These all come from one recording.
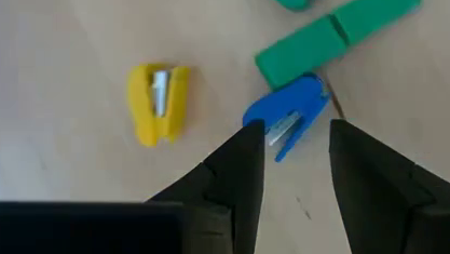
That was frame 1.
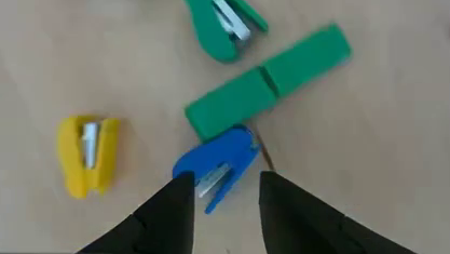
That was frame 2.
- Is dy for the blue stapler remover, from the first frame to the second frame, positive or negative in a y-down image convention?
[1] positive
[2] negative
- 1
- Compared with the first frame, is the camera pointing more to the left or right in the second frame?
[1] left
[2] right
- 2
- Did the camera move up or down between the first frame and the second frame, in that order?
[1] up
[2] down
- 1
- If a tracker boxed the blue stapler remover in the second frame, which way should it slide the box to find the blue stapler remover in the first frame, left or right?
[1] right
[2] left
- 1
